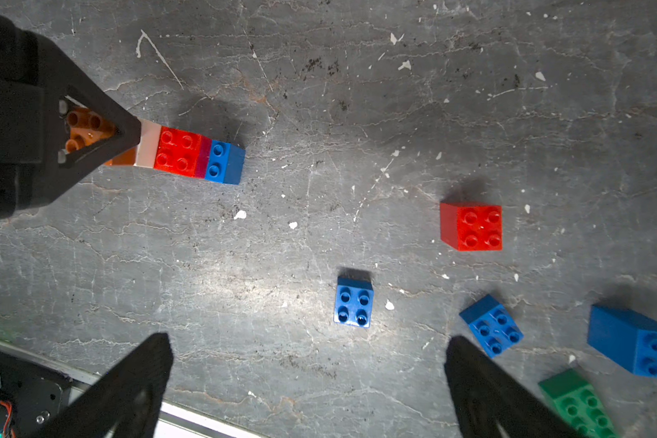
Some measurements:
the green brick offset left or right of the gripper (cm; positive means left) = -21.1
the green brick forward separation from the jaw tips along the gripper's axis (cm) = 7.1
